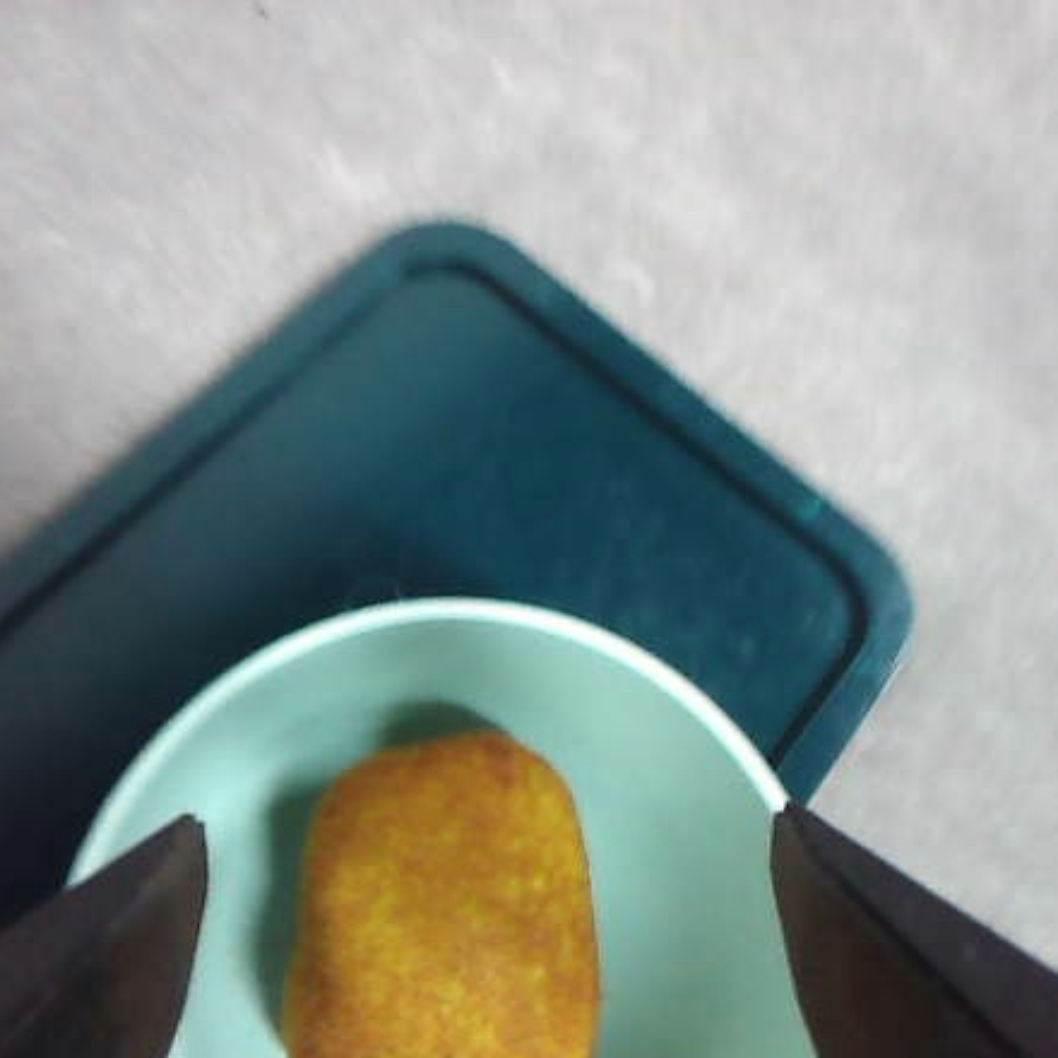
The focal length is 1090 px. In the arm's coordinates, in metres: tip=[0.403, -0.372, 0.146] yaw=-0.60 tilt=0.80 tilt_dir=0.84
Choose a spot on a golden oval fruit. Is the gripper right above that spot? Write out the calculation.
Golden oval fruit: at (446, 941)
Going straight down, the gripper lands at: (447, 921)
Offset right in the image ≈ 0.000 m
Offset up in the image ≈ -0.004 m
Image right, in the arm's axes = (cos(yaw), sin(yaw)) = (cos(-0.60), sin(-0.60)) = (0.825, -0.565)
Image up, in the arm's axes = (-sin(yaw), cos(yaw)) = (0.565, 0.825)
Move = offset right · image right + offset up · image up = 0.000 · (0.825, -0.565) + (-0.004) · (0.565, 0.825) = (-0.002, -0.003) m
Goal = tip + move = (0.403, -0.372) + (-0.002, -0.003) = (0.401, -0.375) m
Distance to move = √((-0.002)² + (-0.003)²) = 0.004 m
Lined up (within 0.02 m)? 0.004 < 0.02, so yes
